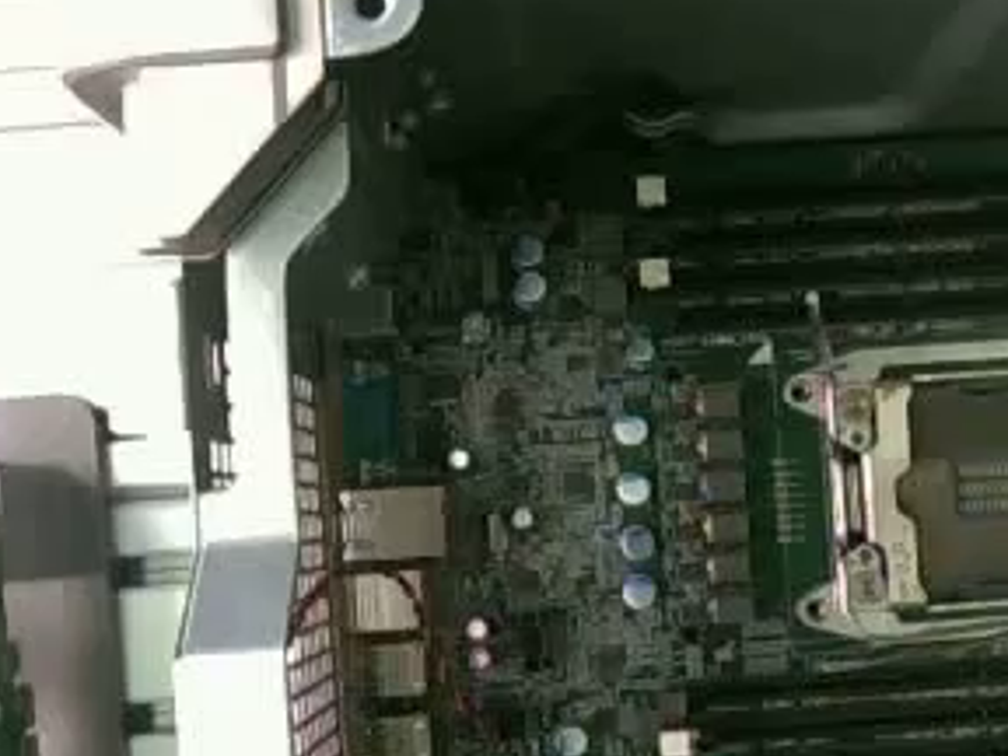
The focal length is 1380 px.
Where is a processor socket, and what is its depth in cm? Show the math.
Position in the image: (992, 467)
Endpoints: (978, 345), (999, 628)
Span in the image = √((999 - 978)² + (628 - 345)²) = 284 px
Real span ≈ 7.3 cm
Distance = focal length × real span / span in the image = 1380 × 7.3 / 284 = 35.5 cm
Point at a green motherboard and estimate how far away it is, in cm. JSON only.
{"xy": [596, 477], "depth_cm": 35.5}
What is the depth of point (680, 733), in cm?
33.6
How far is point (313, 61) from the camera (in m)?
0.207
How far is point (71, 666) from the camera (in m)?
0.368
